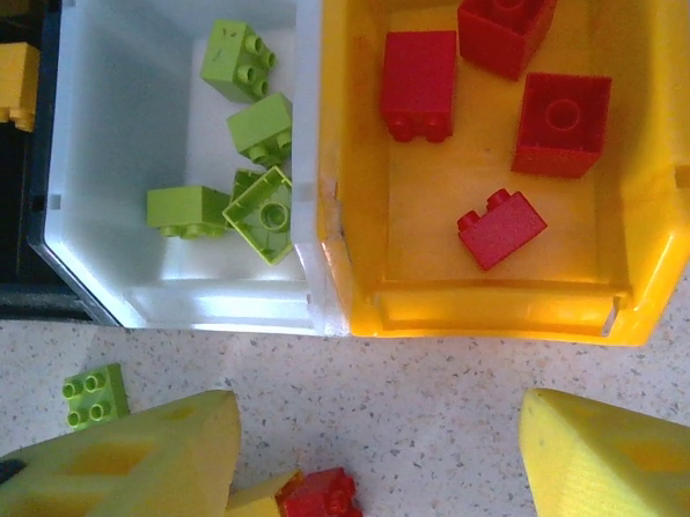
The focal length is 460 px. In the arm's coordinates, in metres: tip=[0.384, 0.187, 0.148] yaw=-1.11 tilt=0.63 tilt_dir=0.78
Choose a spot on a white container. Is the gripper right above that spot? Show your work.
White container: at (140, 125)
Where the gripper would land: (439, 351)
Offset right in the image: about -0.143 m
Offset up in the image: about 0.115 m
Image right, in the arm's axes = (cos(yaw), sin(yaw)) = (cos(-1.11), sin(-1.11)) = (0.445, -0.896)
Image up, in the arm's axes = (-sin(yaw), cos(yaw)) = (0.896, 0.445)
Move = offset right * image right + offset up * image up = -0.143 * (0.445, -0.896) + 0.115 * (0.896, 0.445) = (0.039, 0.179) m
Target = tip + move = (0.384, 0.187) + (0.039, 0.179) = (0.423, 0.366) m
Length of the move = sqrt(0.039^2 + 0.179^2) = 0.183 m
Lined up (within 0.02 m)? 0.183 >= 0.02, so no
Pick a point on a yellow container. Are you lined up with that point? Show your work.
Yellow container: at (391, 264)
Where the gripper would land: (439, 351)
Offset right in the image: about -0.022 m
Offset up in the image: about 0.043 m
Image right, in the arm's axes = (cos(yaw), sin(yaw)) = (cos(-1.11), sin(-1.11)) = (0.445, -0.896)
Image up, in the arm's axes = (-sin(yaw), cos(yaw)) = (0.896, 0.445)
Move = offset right * image right + offset up * image up = -0.022 * (0.445, -0.896) + 0.043 * (0.896, 0.445) = (0.029, 0.039) m
Target = tip + move = (0.384, 0.187) + (0.029, 0.039) = (0.413, 0.226) m
Length of the move = sqrt(0.029^2 + 0.039^2) = 0.049 m
Lined up (within 0.02 m)? 0.049 >= 0.02, so no
